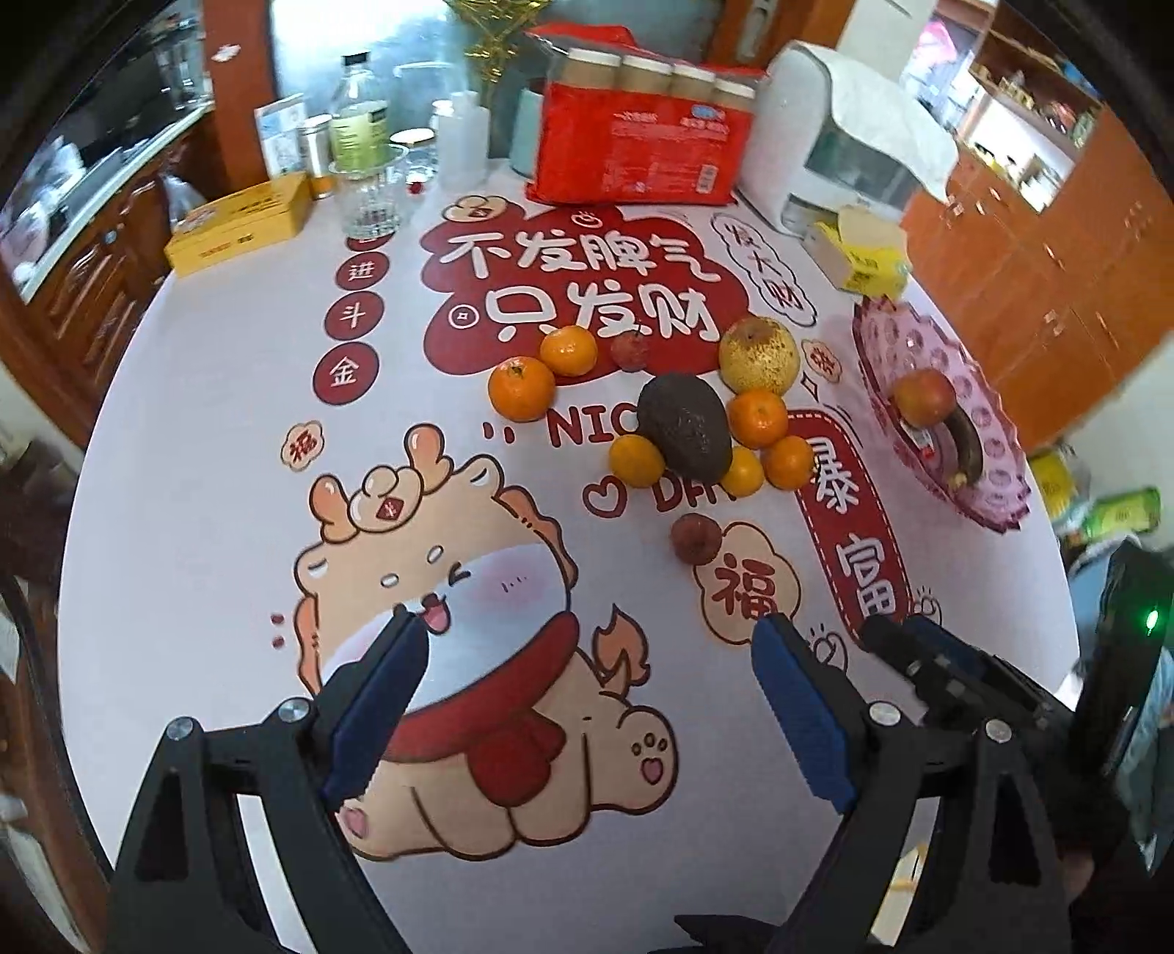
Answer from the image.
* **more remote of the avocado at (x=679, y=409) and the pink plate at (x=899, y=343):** pink plate
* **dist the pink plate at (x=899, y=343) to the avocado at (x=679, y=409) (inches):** 13
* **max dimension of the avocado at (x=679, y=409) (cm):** 8
